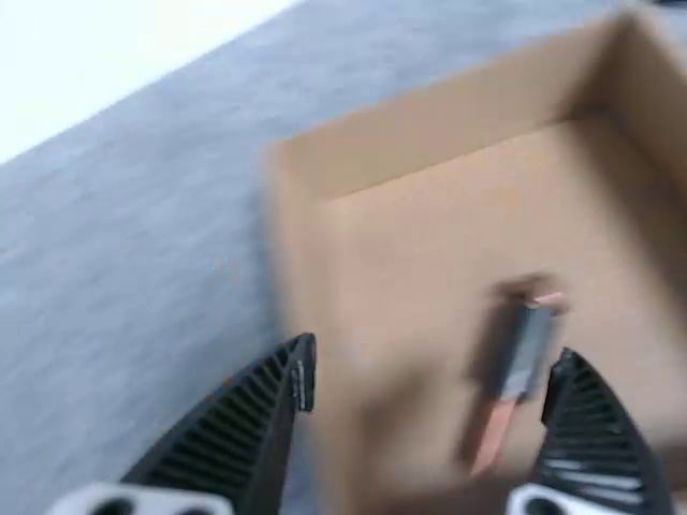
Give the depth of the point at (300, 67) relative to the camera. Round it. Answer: roughly 0.29 m
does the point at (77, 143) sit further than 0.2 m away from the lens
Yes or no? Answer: yes
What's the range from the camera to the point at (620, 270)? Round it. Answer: roughly 0.18 m
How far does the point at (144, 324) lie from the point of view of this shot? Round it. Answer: roughly 0.25 m
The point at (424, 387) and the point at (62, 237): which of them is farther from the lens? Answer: the point at (62, 237)
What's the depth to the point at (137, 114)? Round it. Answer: roughly 0.32 m
